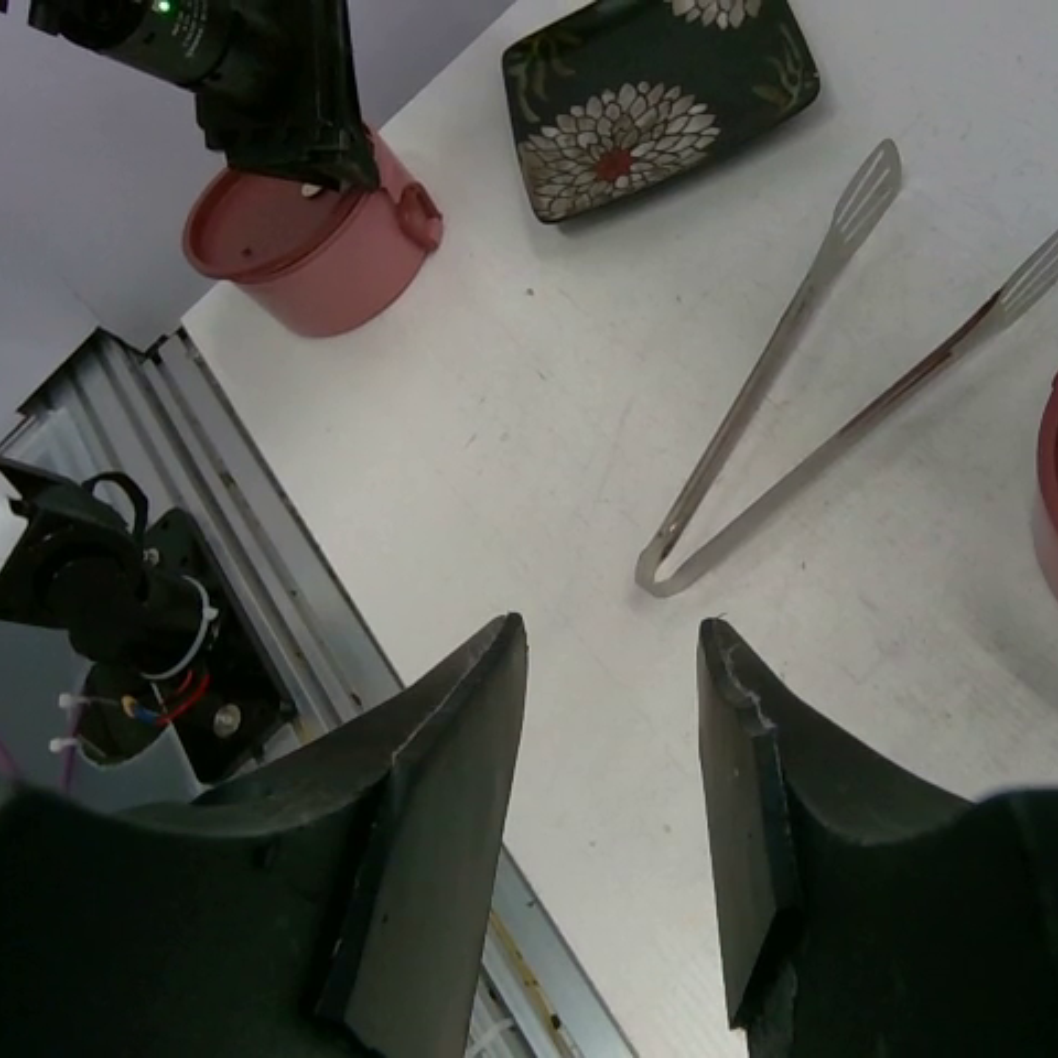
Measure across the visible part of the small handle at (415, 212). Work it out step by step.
Actual size ≈ 4.2 cm
Edge pixels: (402, 193), (438, 246)
Size in the image = √((438 - 402)² + (246 - 193)²) = 64 px
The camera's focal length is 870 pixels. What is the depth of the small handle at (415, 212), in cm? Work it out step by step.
Distance from the camera = focal length × actual size / size in the image = 870 × 4.2 / 64 = 57.1 cm
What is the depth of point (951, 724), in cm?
37.3
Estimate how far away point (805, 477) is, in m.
0.435
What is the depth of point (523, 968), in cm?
40.6
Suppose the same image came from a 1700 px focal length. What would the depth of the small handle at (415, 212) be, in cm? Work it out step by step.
Distance from the camera = focal length × actual size / size in the image = 1700 × 4.2 / 64 = 111.6 cm
